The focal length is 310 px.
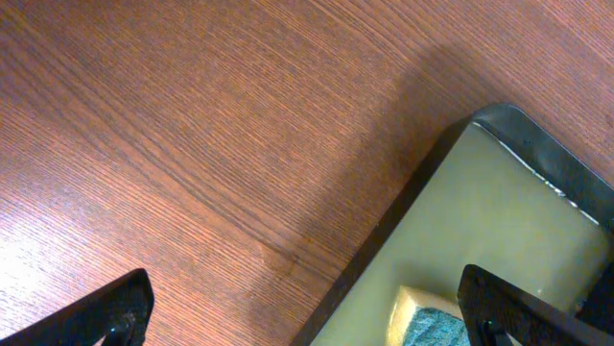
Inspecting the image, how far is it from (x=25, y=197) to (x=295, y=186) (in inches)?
7.18

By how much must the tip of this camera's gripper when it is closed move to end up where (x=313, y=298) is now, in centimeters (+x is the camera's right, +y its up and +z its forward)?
(0.4, -5.9, 13.7)

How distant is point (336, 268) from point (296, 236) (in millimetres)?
39

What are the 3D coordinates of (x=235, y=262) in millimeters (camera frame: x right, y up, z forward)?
(-53, -64, 225)

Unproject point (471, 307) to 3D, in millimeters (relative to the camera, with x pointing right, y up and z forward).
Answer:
(47, -38, 89)

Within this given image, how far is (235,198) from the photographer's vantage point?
8.77 inches

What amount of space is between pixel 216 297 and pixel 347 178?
129 millimetres

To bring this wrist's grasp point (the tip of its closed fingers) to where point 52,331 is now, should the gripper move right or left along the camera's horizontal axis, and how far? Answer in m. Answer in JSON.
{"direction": "left", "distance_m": 0.049}

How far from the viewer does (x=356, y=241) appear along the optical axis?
23.4cm

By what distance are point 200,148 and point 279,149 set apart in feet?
0.18

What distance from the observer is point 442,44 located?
234mm

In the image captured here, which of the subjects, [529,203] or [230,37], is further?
[529,203]

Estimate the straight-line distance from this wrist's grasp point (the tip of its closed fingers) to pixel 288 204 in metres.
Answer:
0.13

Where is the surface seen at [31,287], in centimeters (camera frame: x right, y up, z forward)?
(-18.9, -7.8, 21.0)

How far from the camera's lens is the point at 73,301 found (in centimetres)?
21.4

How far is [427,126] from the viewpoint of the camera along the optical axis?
23.5 cm

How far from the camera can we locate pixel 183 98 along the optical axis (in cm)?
21.6

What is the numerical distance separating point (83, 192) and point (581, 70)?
1.269 feet

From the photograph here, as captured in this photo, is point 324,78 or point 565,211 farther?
point 565,211

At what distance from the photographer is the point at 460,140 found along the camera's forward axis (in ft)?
0.77

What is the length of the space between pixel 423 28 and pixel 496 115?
3.31 inches

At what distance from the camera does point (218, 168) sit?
0.22 meters

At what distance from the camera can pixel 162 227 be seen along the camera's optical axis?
218mm

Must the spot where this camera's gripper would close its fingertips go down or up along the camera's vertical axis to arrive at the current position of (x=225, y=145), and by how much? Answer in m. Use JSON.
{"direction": "up", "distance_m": 0.054}

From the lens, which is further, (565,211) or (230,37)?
(565,211)
